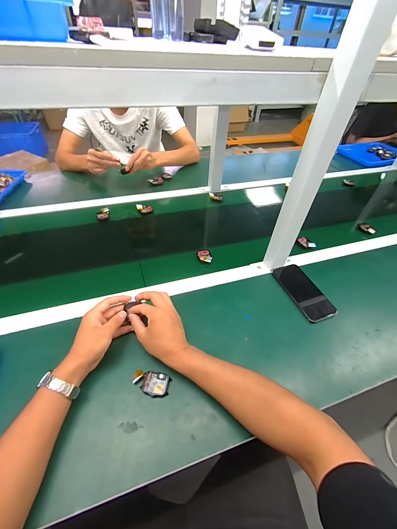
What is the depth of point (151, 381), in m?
0.396
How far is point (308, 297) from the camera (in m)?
0.555
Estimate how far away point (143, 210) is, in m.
0.766
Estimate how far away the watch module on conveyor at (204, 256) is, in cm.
62.6
